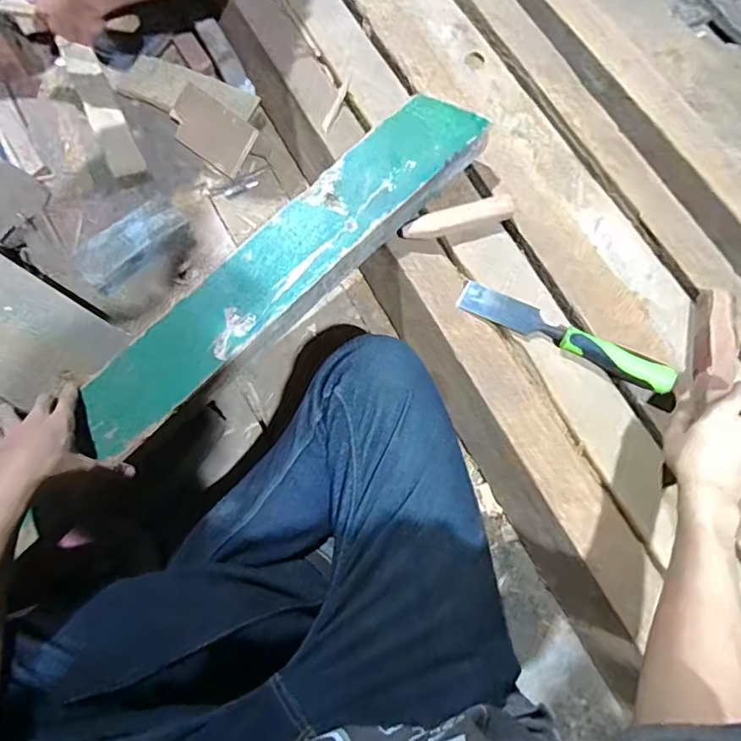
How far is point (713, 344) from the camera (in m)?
0.605
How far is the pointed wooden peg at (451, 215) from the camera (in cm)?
66.1
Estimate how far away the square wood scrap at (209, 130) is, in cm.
82.0
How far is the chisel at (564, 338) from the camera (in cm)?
60.6
